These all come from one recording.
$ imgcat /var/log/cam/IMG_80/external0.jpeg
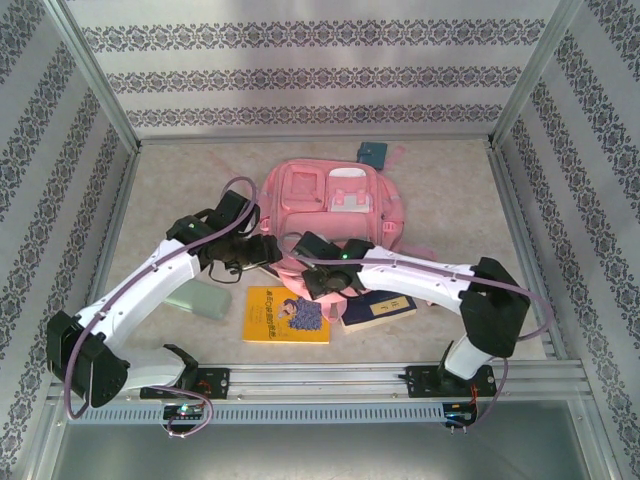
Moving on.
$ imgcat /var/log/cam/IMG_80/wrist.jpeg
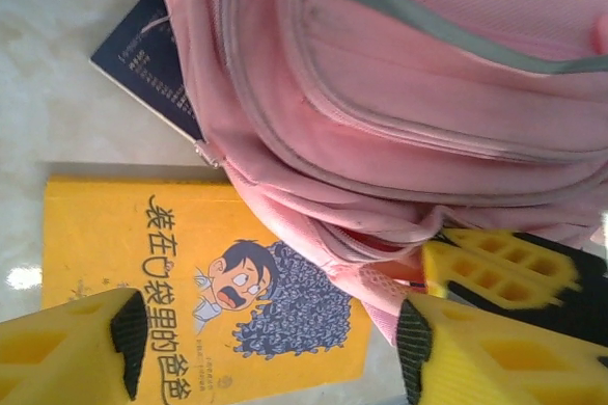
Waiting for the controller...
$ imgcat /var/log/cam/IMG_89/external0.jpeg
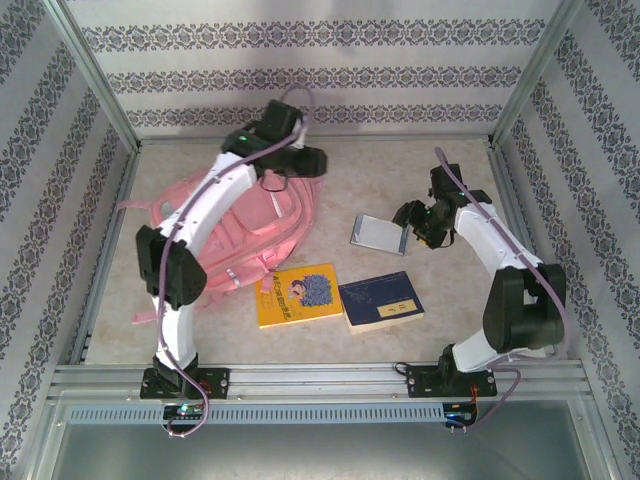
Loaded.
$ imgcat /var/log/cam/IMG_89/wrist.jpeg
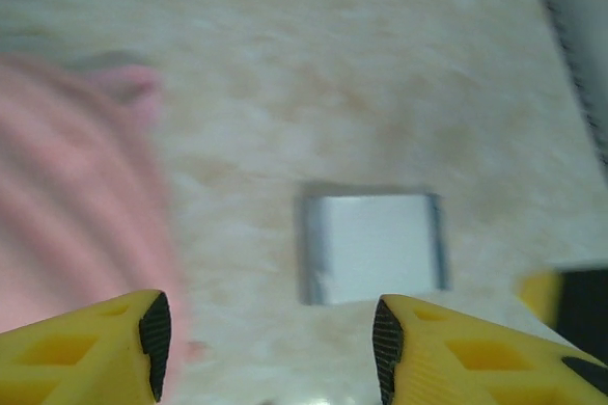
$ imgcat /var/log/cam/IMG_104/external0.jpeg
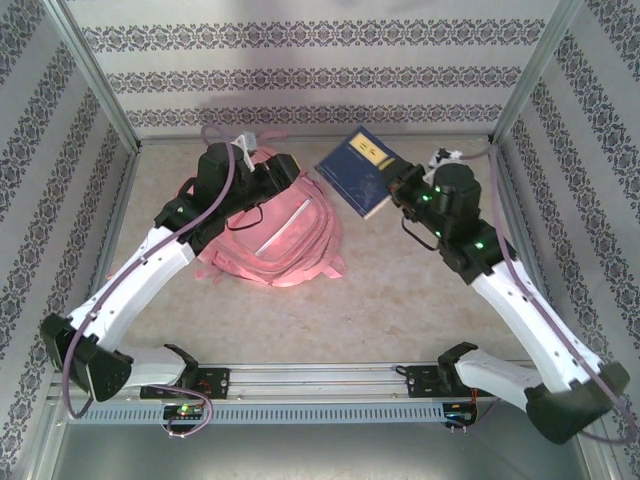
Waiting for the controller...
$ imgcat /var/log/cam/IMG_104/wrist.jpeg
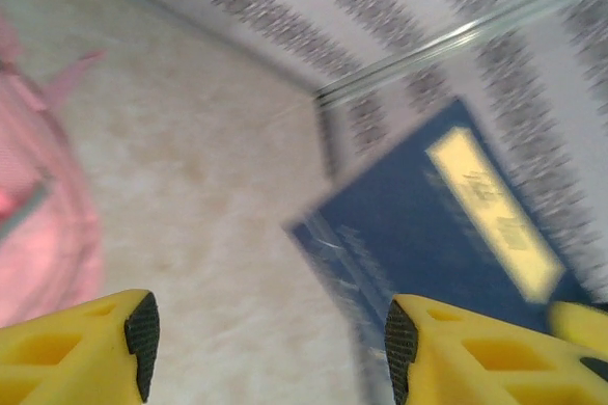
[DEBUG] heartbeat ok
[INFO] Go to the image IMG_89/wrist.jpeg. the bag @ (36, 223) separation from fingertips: 23.9 centimeters
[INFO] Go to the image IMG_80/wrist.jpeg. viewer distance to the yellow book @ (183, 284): 23.4 centimeters
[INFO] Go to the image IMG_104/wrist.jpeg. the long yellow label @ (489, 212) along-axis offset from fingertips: 10.3 centimeters
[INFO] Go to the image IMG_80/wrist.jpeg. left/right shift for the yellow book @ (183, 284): 5.1 centimeters to the left
